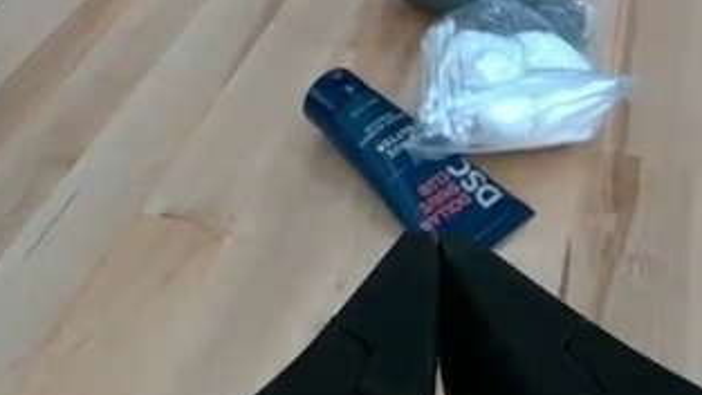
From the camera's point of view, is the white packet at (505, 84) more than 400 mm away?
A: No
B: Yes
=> A
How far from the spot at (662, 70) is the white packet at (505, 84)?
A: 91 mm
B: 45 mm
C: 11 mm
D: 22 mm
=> A
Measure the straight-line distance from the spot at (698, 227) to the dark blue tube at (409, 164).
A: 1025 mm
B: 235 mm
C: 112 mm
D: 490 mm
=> C
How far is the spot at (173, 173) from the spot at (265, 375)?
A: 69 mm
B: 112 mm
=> B
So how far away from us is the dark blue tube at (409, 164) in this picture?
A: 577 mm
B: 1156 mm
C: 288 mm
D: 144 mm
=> C
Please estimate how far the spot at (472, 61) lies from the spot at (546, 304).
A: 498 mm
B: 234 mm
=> B
